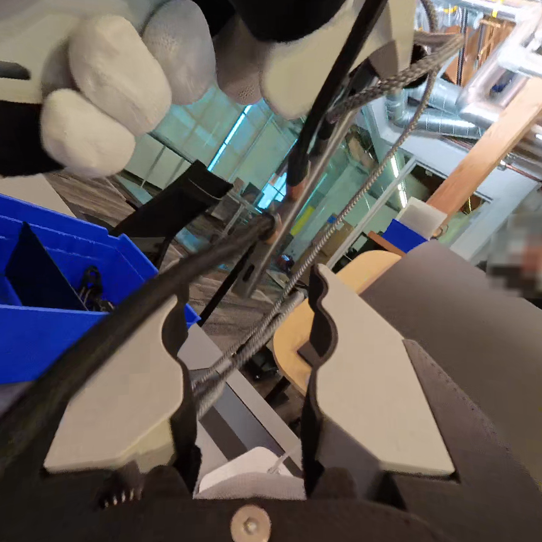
Prompt: Checking: how far is the point at <35, 52> from my camera right now, in feet?
Response: 0.3 feet.

Prompt: what is distance of the point at <300, 326> to the camera
Use feet.
Response: Roughly 1.2 feet from the viewpoint.

Prompt: How far is the point at <352, 382> to the point at <529, 198>, in feet?
Response: Estimated: 15.2 feet.

Prompt: how far between the point at <110, 185> and the point at <538, 84>
Use feet.
Response: Looks like 14.1 feet.

